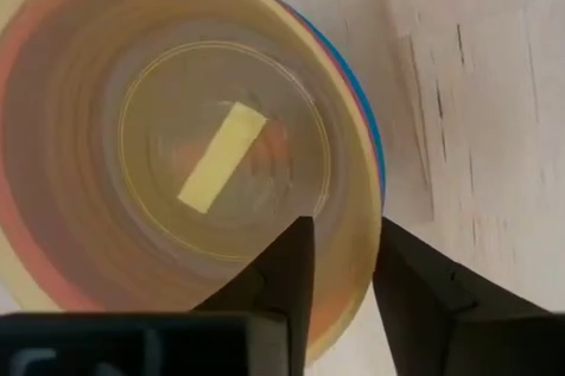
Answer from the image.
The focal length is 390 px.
Find a pale rectangular strip and give the pixel. If something is missing from the image, reply "not visible". Answer: (223, 157)
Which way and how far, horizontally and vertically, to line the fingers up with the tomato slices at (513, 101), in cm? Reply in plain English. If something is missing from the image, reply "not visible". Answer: not visible
Align with the yellow bowl at (88, 152): left or right? Reply in plain English. If something is missing from the image, reply "not visible". Answer: For the yellow bowl at (88, 152), it's left.
